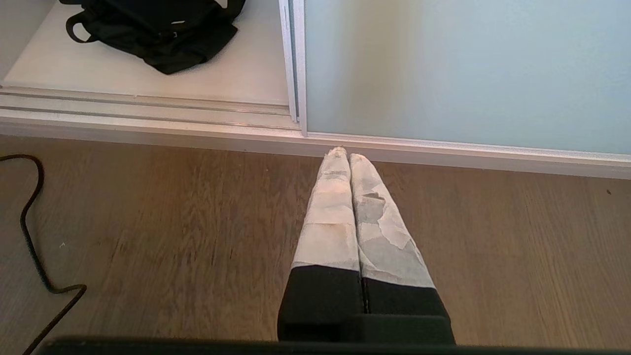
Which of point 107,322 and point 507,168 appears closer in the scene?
point 107,322

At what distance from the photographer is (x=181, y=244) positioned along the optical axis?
0.689m

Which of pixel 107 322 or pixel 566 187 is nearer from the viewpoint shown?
pixel 107 322

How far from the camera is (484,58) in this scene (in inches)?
20.56

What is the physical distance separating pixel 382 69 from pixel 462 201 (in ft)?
1.281

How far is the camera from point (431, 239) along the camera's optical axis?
2.328 ft

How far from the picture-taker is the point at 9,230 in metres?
0.689

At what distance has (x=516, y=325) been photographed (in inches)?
25.33

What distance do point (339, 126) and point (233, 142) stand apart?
0.857ft

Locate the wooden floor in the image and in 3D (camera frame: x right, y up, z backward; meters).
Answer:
(197,222), at (-0.269, -0.097, -0.711)

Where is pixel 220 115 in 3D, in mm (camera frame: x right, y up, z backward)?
(-232, 152, -755)

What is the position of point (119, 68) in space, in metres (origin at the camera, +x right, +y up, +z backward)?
(-0.506, 0.282, -0.802)

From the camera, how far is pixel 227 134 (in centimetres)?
74.3

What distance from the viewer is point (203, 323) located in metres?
0.623

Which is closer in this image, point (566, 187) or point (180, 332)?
point (180, 332)

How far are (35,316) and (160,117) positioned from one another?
0.472m

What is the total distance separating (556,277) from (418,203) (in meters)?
0.331

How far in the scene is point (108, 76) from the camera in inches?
31.13
